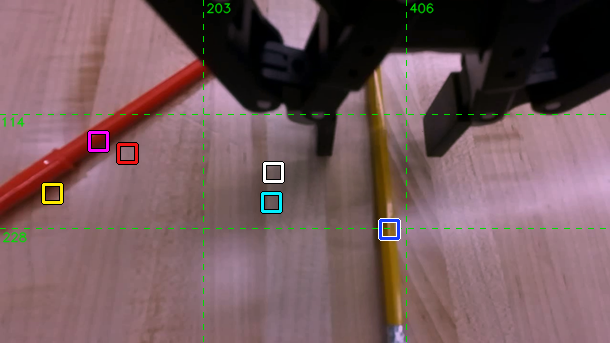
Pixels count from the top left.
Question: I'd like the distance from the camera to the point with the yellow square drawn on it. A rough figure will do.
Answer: The camera is 148 millimeters from the point with the yellow square drawn on it.

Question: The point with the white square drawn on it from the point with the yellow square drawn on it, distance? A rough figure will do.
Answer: About 94 millimeters, straight-line.

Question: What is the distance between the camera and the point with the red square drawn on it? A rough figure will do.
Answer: I'd say 155 millimeters.

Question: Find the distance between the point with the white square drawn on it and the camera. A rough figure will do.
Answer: That's 156 millimeters.

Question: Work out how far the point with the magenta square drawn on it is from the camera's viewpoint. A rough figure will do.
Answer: I'd say 153 millimeters.

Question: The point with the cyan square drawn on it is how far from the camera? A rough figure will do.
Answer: Somewhere near 151 millimeters.

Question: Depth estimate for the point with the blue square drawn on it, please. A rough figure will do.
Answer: It's roughly 147 millimeters from the lens.

